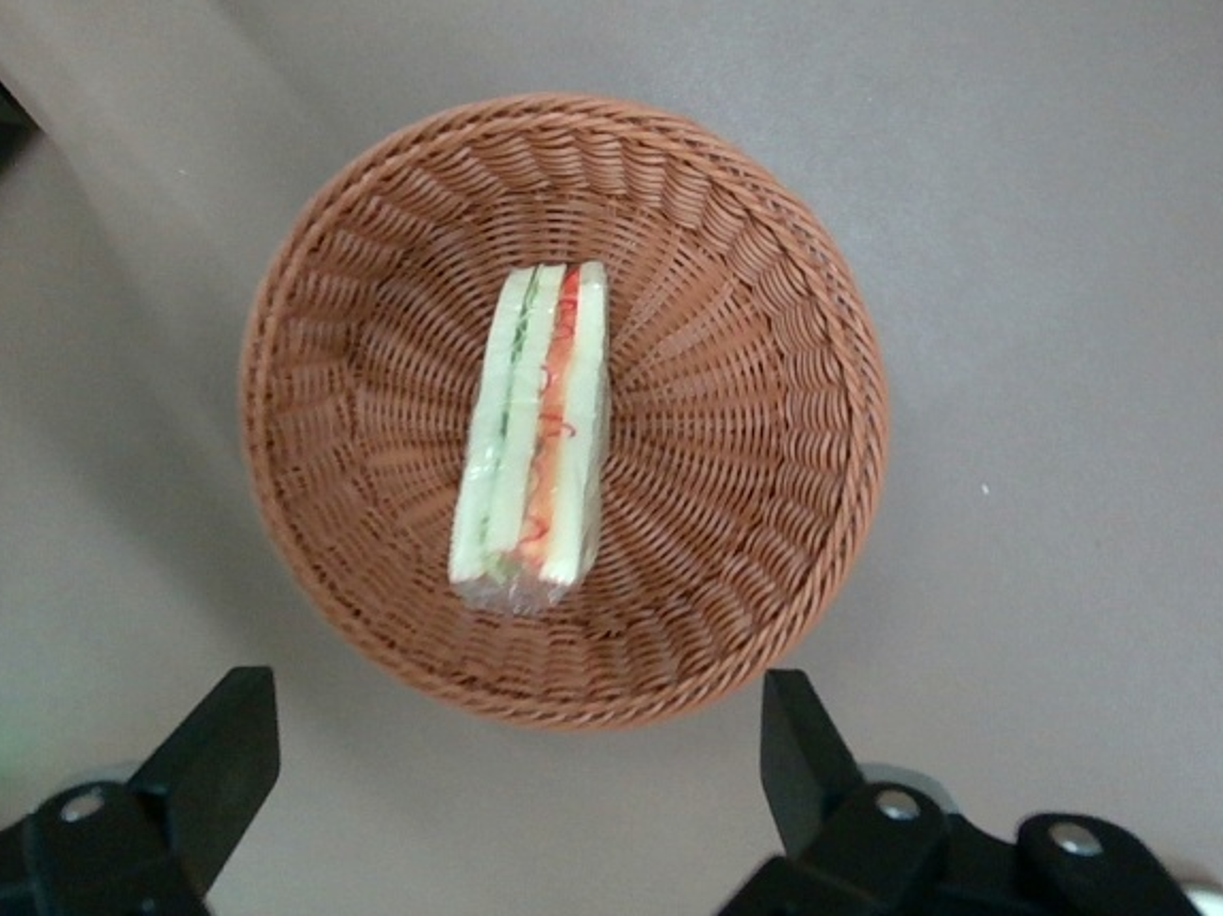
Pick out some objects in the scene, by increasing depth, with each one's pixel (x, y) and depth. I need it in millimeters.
1. wrapped sandwich: [525, 529], 309 mm
2. brown wicker basket: [746, 463], 404 mm

